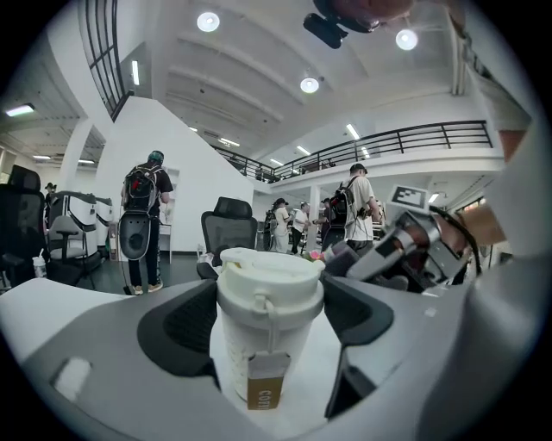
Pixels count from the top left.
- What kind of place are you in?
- You are in a large indoor space with white walls, a high ceiling and a railed upper level.
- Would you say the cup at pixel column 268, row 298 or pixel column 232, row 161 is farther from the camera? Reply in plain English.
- The farther one is pixel column 232, row 161.
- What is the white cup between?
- Your two dark gripper fingers.
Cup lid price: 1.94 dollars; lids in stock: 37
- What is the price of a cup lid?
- 1.94 dollars
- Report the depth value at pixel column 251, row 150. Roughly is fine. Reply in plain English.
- I'd estimate 27ft.
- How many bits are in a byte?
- Eight bits
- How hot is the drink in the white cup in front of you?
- Can't tell from the photo.
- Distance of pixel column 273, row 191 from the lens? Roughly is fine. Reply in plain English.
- 20ft or so.
